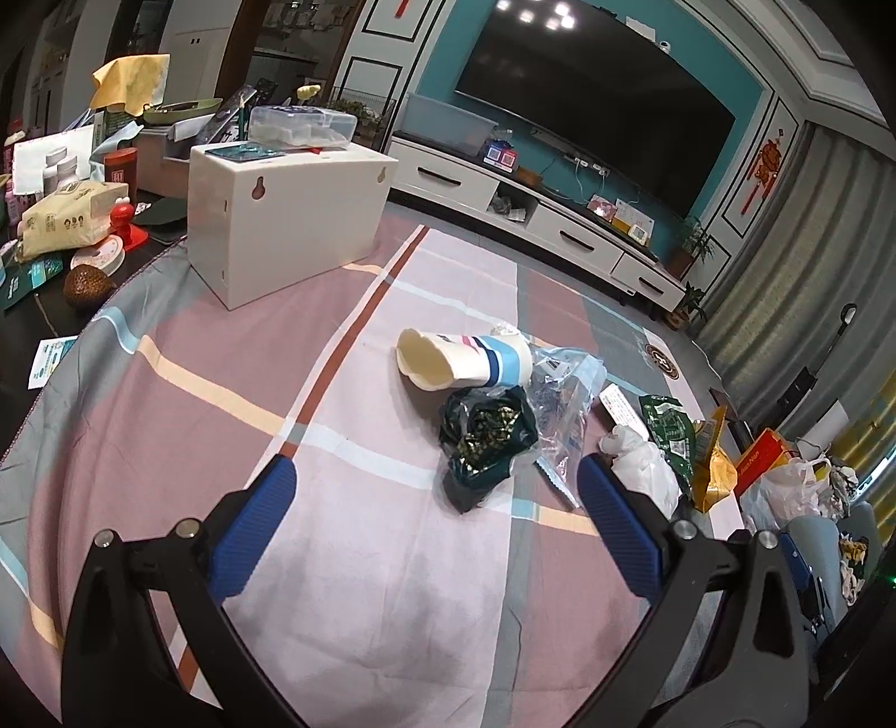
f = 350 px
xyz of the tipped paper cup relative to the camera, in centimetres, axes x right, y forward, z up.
(1.9, 21.3, 0.0)

